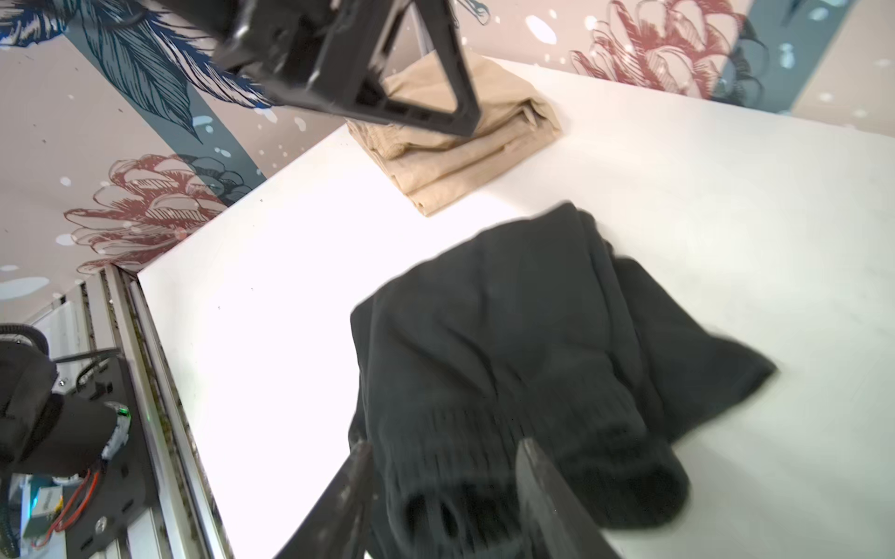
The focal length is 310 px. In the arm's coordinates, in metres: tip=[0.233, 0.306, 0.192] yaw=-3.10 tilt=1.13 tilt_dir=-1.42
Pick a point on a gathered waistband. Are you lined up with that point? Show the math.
Gathered waistband: pixel (457, 446)
Spot straight below the gripper: (482, 488)
Error right in the picture ~ -0.012 m
Error up in the picture ~ 0.019 m
Picture right, in the arm's axes = (cos(yaw), sin(yaw)) = (cos(-3.10), sin(-3.10)) = (-0.999, -0.042)
Picture up, in the arm's axes = (-sin(yaw), cos(yaw)) = (0.042, -0.999)
Move = error right * picture right + error up * picture up = -0.012 * (-0.999, -0.042) + 0.019 * (0.042, -0.999) = (0.013, -0.018) m
New position = tip + move = (0.233, 0.306) + (0.013, -0.018) = (0.246, 0.288) m
Length of the move = sqrt(0.013**2 + (-0.018)**2) = 0.022 m
Lined up (within 0.02 m)? 0.022 >= 0.02, so no
